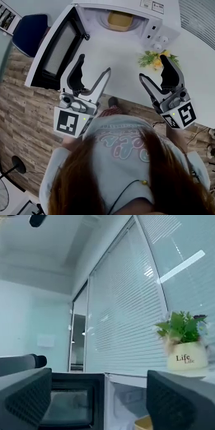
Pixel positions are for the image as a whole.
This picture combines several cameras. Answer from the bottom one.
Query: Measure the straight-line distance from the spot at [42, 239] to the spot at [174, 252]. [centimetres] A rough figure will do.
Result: Approx. 259 centimetres
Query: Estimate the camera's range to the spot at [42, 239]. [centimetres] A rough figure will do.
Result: Approx. 202 centimetres
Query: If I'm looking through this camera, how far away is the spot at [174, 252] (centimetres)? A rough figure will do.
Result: Approx. 59 centimetres
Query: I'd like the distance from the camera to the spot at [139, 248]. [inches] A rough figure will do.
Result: Approx. 34 inches
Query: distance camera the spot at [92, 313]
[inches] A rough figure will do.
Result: Approx. 58 inches
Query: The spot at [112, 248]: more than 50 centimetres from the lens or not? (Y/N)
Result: Y
